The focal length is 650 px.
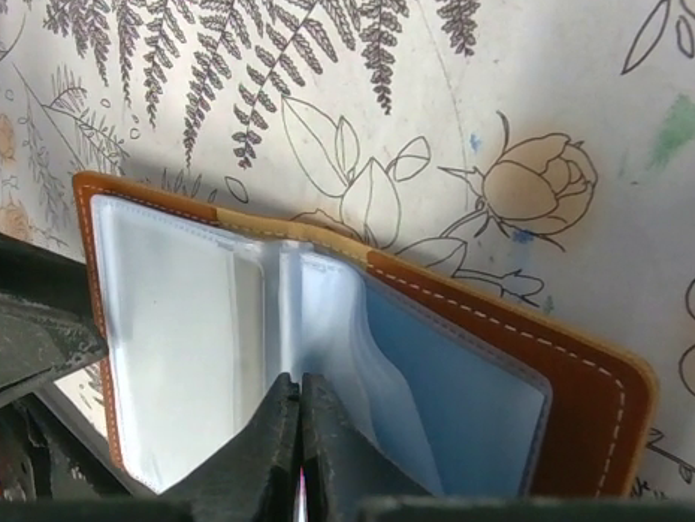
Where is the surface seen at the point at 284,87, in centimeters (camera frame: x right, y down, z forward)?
(-1.4, -3.7, 14.1)

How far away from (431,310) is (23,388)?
0.402 feet

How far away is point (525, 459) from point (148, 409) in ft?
0.362

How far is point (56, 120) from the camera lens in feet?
0.708

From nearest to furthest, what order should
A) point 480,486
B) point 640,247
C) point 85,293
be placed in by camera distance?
point 640,247 < point 480,486 < point 85,293

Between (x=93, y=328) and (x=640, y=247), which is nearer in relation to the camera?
(x=640, y=247)

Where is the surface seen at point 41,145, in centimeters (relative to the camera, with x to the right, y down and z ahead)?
(-11.0, -4.1, 22.7)

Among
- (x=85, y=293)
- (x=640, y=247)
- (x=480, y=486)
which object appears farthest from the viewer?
(x=85, y=293)

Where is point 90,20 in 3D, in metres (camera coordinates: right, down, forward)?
(-0.075, -0.069, 0.187)

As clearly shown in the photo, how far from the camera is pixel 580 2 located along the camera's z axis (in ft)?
0.320

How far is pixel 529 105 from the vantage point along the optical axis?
106 mm

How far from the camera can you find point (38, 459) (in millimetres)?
300

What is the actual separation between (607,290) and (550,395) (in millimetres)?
20

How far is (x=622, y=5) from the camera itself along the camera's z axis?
3.70 inches

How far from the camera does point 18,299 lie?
16.9 cm

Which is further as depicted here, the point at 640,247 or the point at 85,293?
the point at 85,293

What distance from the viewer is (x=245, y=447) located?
9.6 cm

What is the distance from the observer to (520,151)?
10.8cm

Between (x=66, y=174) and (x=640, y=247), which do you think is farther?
(x=66, y=174)

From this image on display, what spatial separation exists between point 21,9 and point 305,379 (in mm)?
166

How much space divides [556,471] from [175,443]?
0.108m

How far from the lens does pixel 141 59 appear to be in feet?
0.570

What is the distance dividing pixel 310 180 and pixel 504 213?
4.6cm
